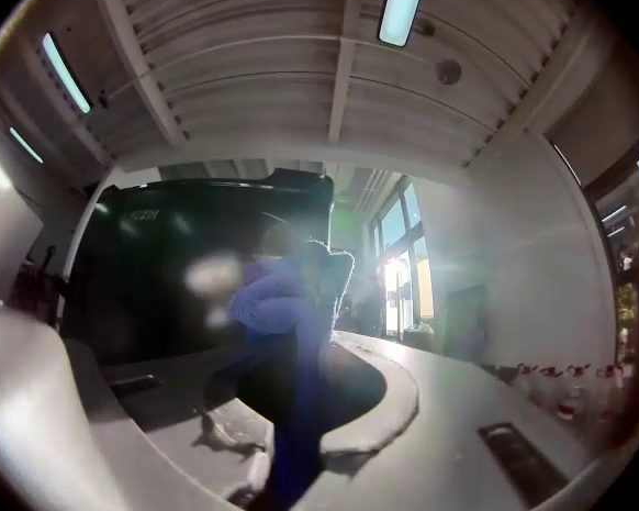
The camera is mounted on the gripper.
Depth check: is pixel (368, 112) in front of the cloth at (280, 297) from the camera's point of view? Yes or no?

no

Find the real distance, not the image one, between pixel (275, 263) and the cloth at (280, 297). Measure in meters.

0.023 m

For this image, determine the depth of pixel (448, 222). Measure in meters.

2.279 m

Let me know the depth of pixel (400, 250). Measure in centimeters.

444.2 cm

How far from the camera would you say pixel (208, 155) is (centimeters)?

156.7 cm

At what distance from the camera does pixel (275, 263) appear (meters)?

0.107 m

